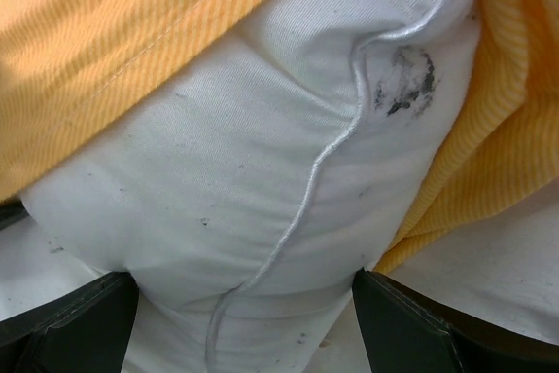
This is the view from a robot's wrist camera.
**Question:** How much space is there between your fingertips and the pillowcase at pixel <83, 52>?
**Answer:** 3.6 inches

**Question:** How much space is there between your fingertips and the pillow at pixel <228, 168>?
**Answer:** 2.3 inches

